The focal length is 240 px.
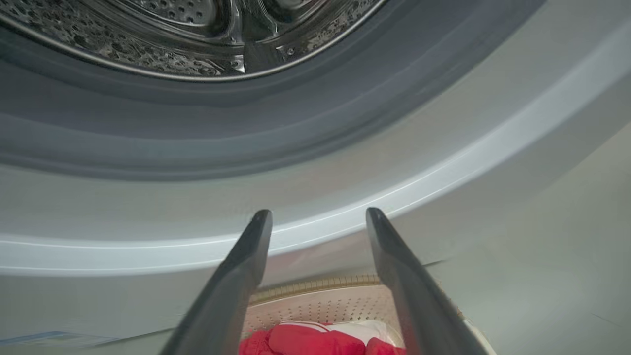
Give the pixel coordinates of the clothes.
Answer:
(315, 340)

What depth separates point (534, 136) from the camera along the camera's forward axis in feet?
0.420

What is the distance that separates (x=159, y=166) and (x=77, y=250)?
94 millimetres

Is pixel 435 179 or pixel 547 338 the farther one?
pixel 547 338

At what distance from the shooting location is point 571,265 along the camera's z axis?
0.382 m

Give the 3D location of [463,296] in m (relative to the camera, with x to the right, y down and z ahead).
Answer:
(0.214, 0.177, 0.345)

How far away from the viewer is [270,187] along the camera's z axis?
0.133 meters

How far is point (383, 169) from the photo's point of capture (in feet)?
0.473

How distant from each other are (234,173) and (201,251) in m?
0.071

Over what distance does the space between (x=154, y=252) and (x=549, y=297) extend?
51.1 centimetres

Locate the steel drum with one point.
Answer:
[196,34]

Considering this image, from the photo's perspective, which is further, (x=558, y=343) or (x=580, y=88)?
(x=558, y=343)

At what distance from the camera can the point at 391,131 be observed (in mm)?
121

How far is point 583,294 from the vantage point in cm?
35.1

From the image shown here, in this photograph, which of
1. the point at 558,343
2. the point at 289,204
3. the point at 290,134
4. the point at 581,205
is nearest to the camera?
the point at 290,134

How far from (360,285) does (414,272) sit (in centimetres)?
17.8

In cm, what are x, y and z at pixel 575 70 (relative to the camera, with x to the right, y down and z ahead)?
(12.7, -5.1, 11.2)

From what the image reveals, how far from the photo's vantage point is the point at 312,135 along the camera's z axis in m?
0.110

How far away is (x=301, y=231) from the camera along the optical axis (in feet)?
0.533
